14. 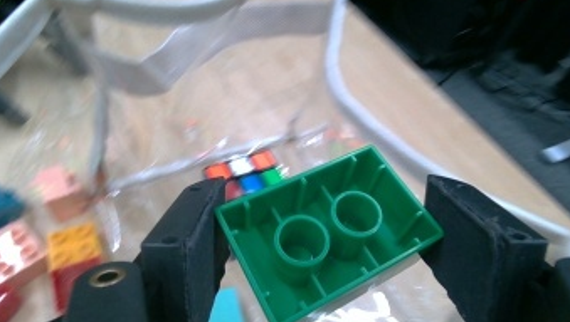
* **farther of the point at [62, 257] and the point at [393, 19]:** the point at [393, 19]
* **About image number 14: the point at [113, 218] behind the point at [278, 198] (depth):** 22 centimetres
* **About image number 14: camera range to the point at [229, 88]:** 43 centimetres
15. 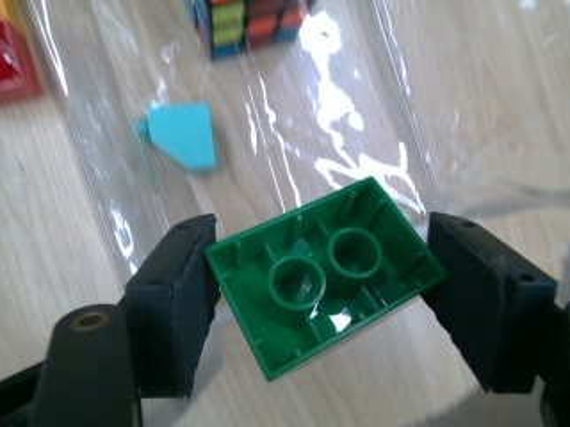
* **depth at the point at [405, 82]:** 25 centimetres
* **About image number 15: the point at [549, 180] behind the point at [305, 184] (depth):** 4 centimetres
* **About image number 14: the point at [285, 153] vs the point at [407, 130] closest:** the point at [285, 153]
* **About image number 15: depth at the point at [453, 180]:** 25 centimetres
